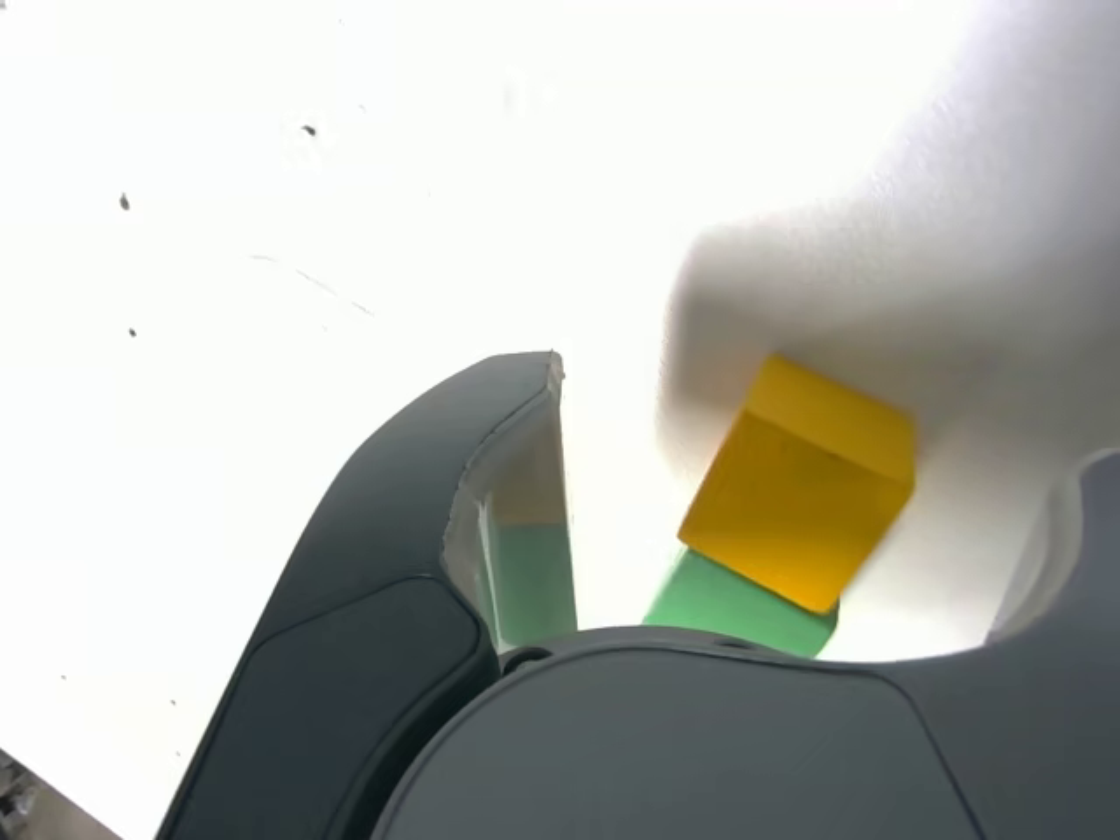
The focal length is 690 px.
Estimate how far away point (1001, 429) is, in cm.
16.7
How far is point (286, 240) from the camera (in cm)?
23.9
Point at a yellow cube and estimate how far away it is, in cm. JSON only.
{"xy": [807, 485], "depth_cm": 15.3}
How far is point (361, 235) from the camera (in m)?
0.224
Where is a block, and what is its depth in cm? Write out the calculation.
Position in the image: (702, 595)
Endpoints: (663, 584), (820, 649)
Apparent size = sqrt((820 - 663)^2 + (649 - 584)^2) = 170 px
Physical size: about 4.2 cm
Depth = focal length * physical size / apparent size = 690 * 4.2 / 170 = 17.0 cm
